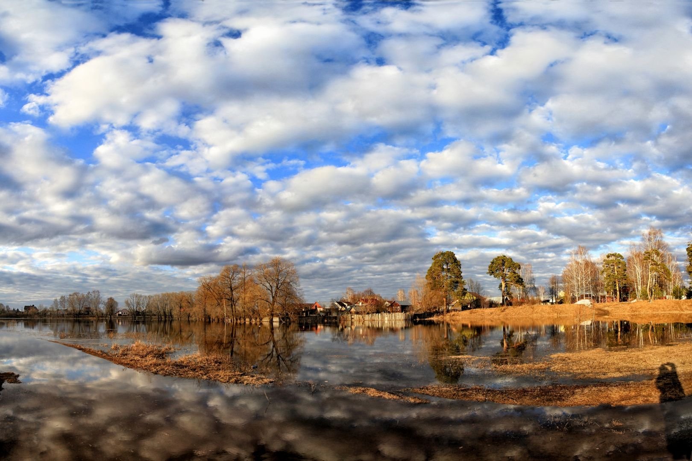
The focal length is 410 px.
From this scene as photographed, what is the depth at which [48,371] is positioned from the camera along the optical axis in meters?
21.8

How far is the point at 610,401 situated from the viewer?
1323 centimetres

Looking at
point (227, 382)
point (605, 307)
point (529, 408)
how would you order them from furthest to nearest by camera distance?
point (605, 307), point (227, 382), point (529, 408)

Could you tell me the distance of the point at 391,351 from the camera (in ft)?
104

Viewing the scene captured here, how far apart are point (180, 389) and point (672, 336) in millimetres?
37232

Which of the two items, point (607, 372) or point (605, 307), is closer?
point (607, 372)

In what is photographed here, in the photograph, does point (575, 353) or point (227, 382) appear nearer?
point (227, 382)

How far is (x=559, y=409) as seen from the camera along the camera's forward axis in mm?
12758

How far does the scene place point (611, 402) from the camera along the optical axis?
42.9ft

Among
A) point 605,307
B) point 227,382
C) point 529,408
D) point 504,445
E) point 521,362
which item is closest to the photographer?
point 504,445

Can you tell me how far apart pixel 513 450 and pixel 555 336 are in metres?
34.4

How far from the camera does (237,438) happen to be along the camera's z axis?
1117 centimetres

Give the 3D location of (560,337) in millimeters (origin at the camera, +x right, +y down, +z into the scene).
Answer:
(19986, 9983, 38438)

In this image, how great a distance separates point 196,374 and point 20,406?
713 cm

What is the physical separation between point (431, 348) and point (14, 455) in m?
27.1

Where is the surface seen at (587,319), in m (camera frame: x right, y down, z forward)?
(37.43, 13.80, 63.84)

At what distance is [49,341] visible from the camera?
4103 cm

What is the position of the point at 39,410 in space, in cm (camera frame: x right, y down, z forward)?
(-1036, 608, 1392)

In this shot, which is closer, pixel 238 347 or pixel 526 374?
pixel 526 374

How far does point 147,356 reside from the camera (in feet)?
85.6

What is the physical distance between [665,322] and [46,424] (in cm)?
6351

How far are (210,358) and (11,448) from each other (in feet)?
47.9

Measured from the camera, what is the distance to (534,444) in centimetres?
1002
